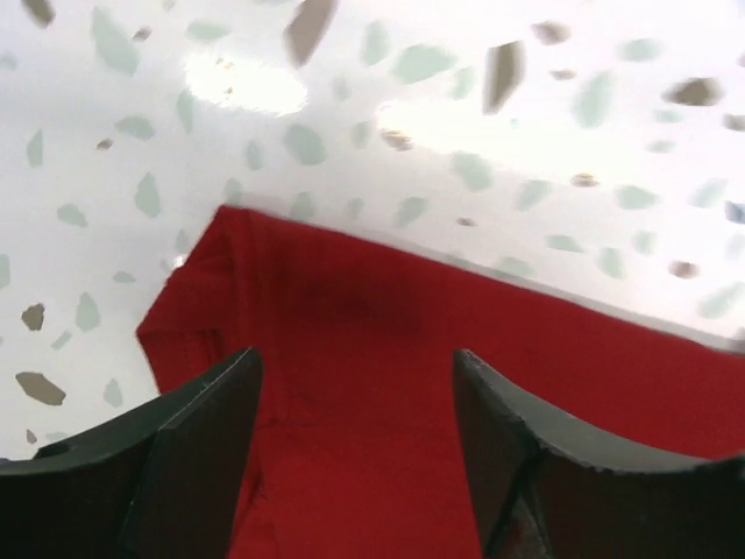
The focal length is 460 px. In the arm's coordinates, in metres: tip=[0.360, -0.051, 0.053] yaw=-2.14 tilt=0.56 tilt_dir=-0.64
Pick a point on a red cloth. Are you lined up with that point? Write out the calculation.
Red cloth: at (355, 323)
Where the gripper would land: (354, 313)
Error right in the image ~ 0.000 m
Error up in the image ~ -0.004 m
Image right, in the arm's axes = (cos(yaw), sin(yaw)) = (cos(-2.14), sin(-2.14)) = (-0.539, -0.842)
Image up, in the arm's axes = (-sin(yaw), cos(yaw)) = (0.842, -0.539)
Move = error right * image right + error up * image up = 0.000 * (-0.539, -0.842) + (-0.004) * (0.842, -0.539) = (-0.003, 0.002) m
Goal = tip + move = (0.360, -0.051) + (-0.003, 0.002) = (0.357, -0.049) m
Distance to move = sqrt((-0.003)**2 + 0.002**2) = 0.004 m
Lined up (within 0.02 m)? 0.004 < 0.02, so yes
